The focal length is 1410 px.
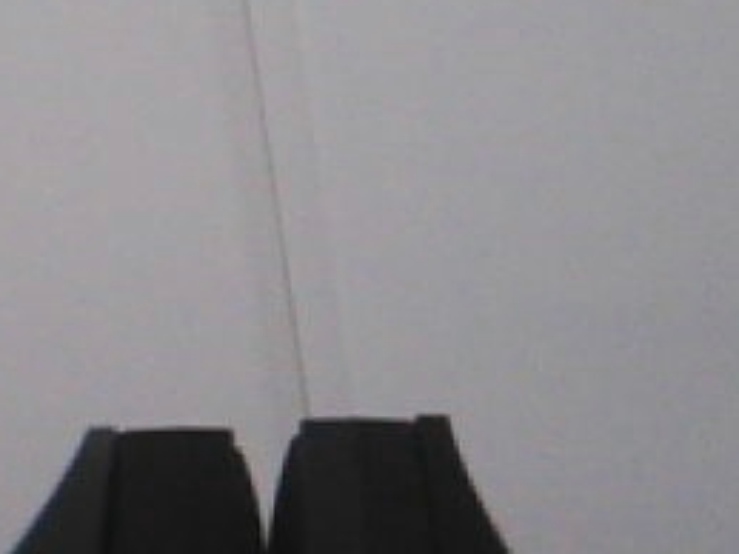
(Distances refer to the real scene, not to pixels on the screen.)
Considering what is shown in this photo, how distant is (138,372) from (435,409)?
17.2cm

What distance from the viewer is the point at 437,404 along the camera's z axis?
822 mm

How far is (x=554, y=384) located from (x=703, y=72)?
203mm

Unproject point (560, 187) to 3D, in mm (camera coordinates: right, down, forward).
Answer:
(112, -53, 836)

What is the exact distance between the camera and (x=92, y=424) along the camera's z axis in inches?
31.93

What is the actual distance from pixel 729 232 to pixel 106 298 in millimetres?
370

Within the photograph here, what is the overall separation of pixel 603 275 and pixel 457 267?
0.09 meters

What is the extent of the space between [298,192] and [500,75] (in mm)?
136

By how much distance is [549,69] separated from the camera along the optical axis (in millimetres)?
822

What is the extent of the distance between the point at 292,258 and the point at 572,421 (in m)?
0.20

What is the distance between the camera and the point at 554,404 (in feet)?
2.82

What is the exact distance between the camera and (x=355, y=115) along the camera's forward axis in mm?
806

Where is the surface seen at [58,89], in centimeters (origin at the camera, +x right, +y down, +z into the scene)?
(-17.4, -10.4, 77.3)

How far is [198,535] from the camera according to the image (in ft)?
0.33

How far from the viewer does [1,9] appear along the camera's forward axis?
0.76m

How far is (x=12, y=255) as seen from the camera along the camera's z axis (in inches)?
30.92

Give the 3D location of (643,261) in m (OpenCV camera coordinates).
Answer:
(0.162, -0.010, 0.853)

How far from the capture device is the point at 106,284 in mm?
798

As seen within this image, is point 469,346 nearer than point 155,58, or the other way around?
point 155,58
